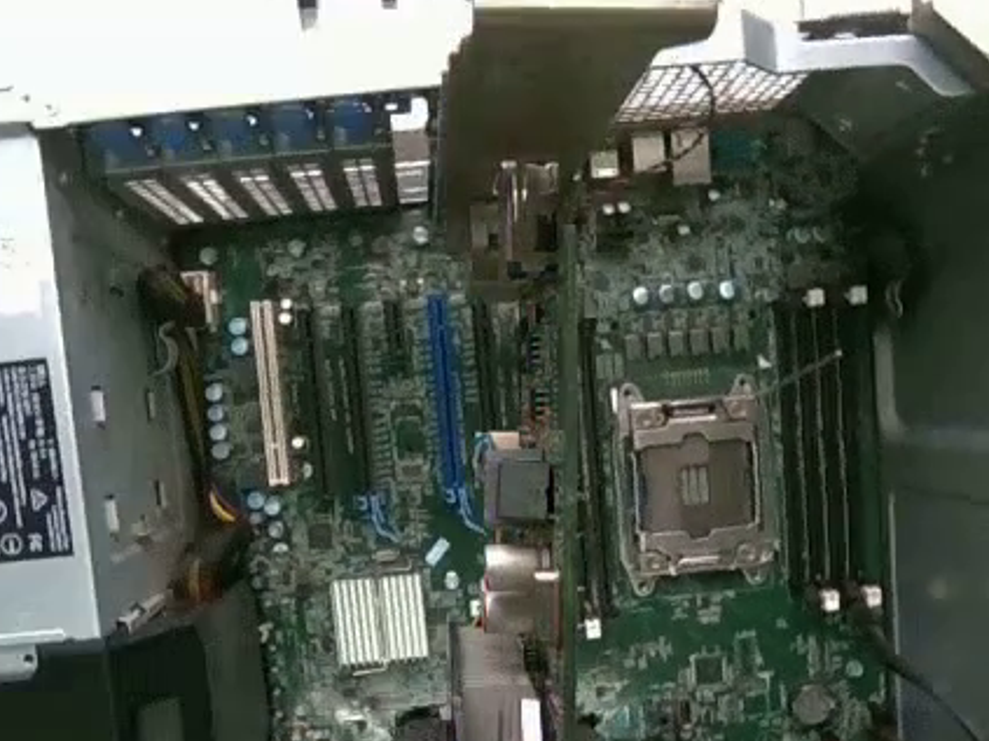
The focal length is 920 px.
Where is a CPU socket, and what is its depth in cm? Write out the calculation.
Location: (693, 515)
Edges: (687, 400), (702, 572)
Size in the image = √((702 − 687)² + (572 − 400)²) = 173 px
Physical size ≈ 8.4 cm
Depth = focal length × physical size / size in the image = 920 × 8.4 / 173 = 44.7 cm
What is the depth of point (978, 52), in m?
0.292
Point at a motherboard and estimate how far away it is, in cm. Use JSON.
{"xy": [382, 398], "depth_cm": 44.2}
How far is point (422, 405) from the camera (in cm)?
44.2
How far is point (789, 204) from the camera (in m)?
0.439
